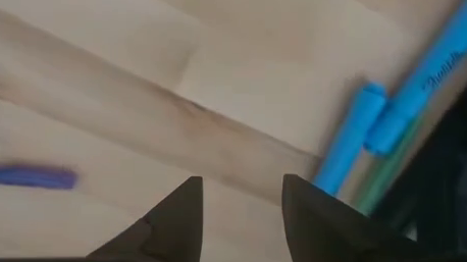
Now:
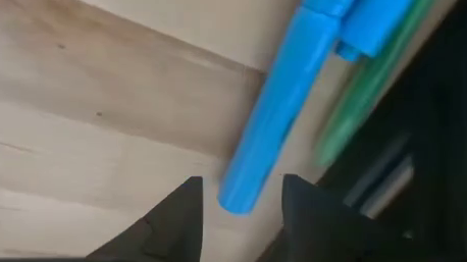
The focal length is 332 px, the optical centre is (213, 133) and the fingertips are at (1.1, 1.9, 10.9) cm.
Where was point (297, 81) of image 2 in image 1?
[342, 164]
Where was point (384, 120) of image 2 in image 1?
[397, 194]
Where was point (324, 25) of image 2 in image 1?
[357, 135]
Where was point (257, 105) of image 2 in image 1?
[317, 176]
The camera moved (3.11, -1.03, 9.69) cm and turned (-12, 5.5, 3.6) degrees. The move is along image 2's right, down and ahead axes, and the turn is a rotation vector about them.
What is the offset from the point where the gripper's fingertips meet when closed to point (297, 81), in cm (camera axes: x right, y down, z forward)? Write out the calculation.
Match in image 1: (342, 164)
Lens distortion: small
Without the rotation = (342, 164) rotated by (12, -5.5, -3.6) degrees = (306, 87)
Parallax in x = 306 − 297 = 9 px, too small to triangulate
Depth ≈ 11.9 cm
Right of the camera = (x − centre x) × depth / focal length = (297 − 213) × 11.9 / 332 = 3.0 cm
Down from the camera = (y − centre y) × depth / focal length = (81 − 133) × 11.9 / 332 = -1.9 cm
From the fingertips = (right, down, depth) − fingertips = (3.0, -1.9, 11.9) − (1.1, 1.9, 10.9) = (1.9, -3.8, 1.0) cm
Between the fingers? no
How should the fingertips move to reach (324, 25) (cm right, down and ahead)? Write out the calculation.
Match in image 1: (357, 135)
Lens distortion: small
Without the rotation = (357, 135) rotated by (12, -5.5, -3.6) degrees = (321, 58)
Parallax in y = 58 − 25 = 33 px
Pixels from centre = 58 − 133 = -75 px
Depth = (focal length × move down − pixels from centre × move ahead) / parallax = (332 × (-1.03) − (-75) × 9.69) / 33 = (-341.96 − (-726.75)) / 33 = 384.79 / 33 = 11.7 cm
Right of the camera = (x − centre x) × depth / focal length = (324 − 213) × 11.7 / 332 = 3.9 cm
Down from the camera = (y − centre y) × depth / focal length = (25 − 133) × 11.7 / 332 = -3.8 cm
From the fingertips = (right, down, depth) − fingertips = (3.9, -3.8, 11.7) − (1.1, 1.9, 10.9) = (2.8, -5.7, 0.8) cm
Between the fingers? no
